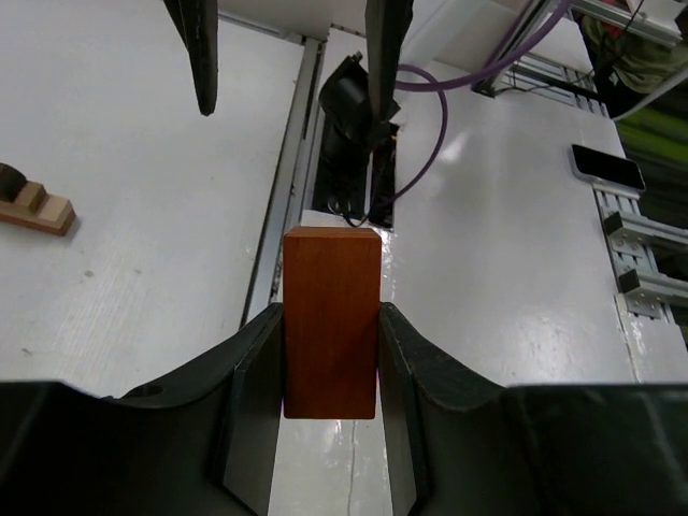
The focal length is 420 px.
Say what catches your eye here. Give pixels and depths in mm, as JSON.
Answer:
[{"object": "tan block", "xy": [41, 212], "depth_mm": 411}]

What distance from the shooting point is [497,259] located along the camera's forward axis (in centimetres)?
60.1

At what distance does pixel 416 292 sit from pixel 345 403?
408 millimetres

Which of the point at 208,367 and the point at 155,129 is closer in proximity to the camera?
the point at 208,367

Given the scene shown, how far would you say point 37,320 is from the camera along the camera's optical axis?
393mm

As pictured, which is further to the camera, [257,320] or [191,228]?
[191,228]

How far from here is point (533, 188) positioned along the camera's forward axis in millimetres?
698

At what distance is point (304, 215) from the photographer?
53.4 centimetres

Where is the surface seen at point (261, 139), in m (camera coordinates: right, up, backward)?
(-0.117, 0.171, -0.574)

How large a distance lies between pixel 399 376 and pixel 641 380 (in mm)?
654

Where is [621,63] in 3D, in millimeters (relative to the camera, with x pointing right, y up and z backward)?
(969, 705, -1466)

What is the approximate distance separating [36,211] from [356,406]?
426 mm

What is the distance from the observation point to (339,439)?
42.4 cm

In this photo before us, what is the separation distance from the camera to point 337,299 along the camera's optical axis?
0.128 metres

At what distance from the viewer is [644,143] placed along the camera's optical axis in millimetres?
2435

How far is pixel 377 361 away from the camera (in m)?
0.132

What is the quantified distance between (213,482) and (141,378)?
1.237ft

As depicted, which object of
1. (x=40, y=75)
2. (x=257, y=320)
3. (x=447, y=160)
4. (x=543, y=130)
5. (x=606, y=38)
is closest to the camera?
(x=257, y=320)
